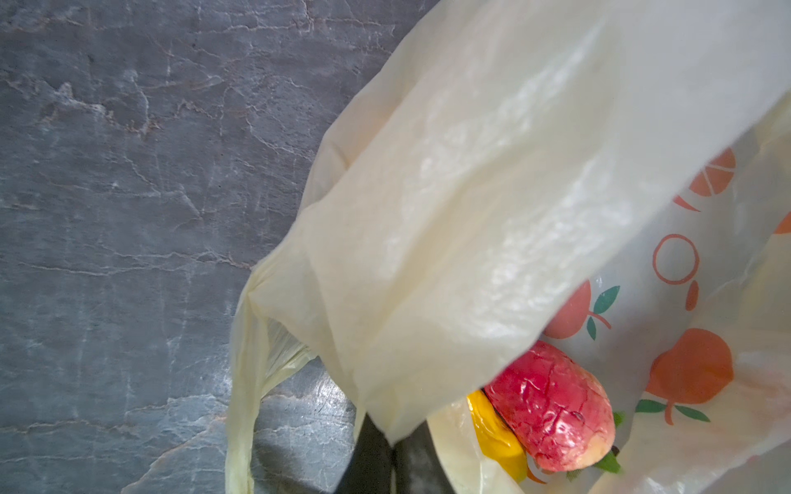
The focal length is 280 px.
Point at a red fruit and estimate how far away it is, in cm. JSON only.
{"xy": [552, 411], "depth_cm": 12.6}
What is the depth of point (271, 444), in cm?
13.4
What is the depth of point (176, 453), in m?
0.125
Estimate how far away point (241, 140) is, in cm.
13.4
